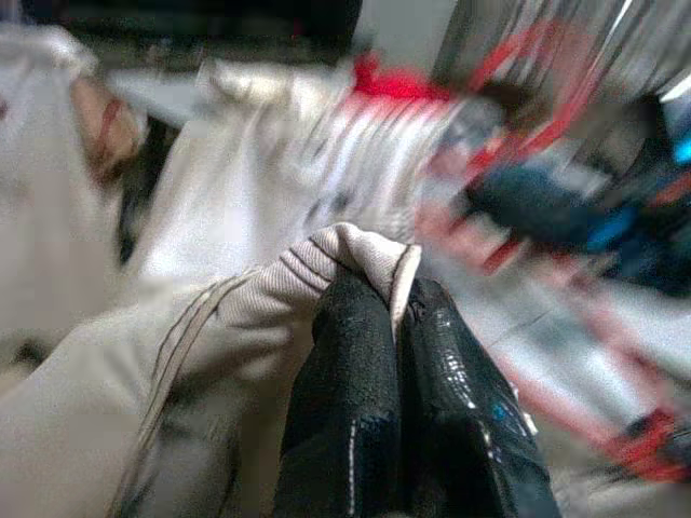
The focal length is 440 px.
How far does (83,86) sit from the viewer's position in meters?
0.625

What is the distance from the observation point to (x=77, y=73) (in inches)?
23.75

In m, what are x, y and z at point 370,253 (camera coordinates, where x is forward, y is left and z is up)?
(0.089, -0.005, 0.001)

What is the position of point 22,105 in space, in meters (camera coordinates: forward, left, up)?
(0.613, 0.455, 0.216)

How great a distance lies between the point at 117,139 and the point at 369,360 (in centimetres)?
72.8

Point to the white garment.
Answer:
[270, 314]

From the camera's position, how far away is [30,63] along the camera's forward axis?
585mm

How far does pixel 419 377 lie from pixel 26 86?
29.36 inches

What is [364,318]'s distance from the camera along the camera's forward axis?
7.0 centimetres

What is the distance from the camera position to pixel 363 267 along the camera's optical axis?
0.089 m

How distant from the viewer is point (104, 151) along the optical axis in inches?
26.12

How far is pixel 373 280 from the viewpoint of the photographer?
3.33 inches

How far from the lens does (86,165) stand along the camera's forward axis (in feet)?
2.177
